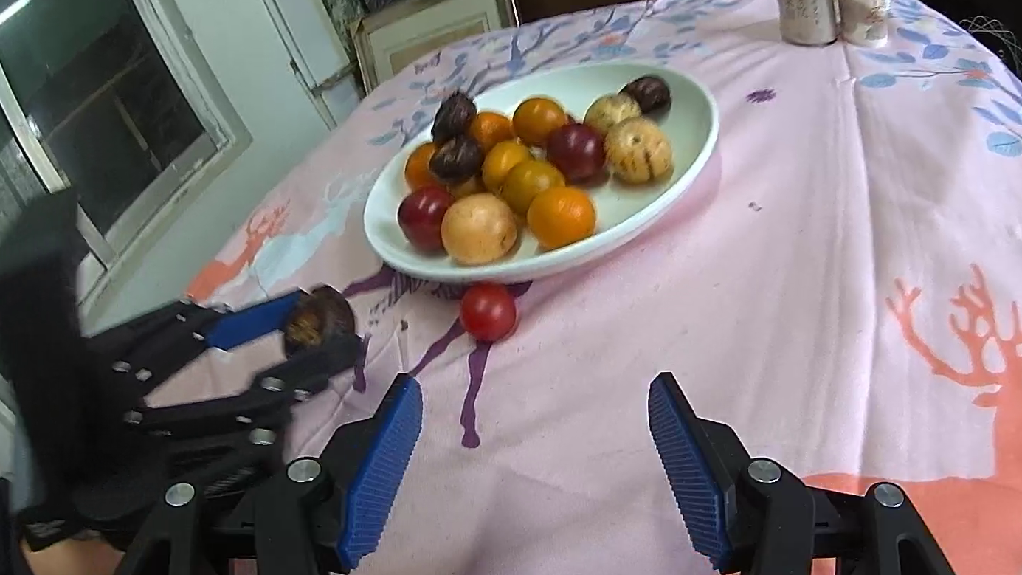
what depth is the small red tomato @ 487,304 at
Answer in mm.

It's roughly 224 millimetres from the lens.

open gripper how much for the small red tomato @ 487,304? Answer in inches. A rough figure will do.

Roughly 1 inch.

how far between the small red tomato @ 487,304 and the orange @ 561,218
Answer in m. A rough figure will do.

Looks like 0.06 metres.

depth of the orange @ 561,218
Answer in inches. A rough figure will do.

Looks like 9 inches.

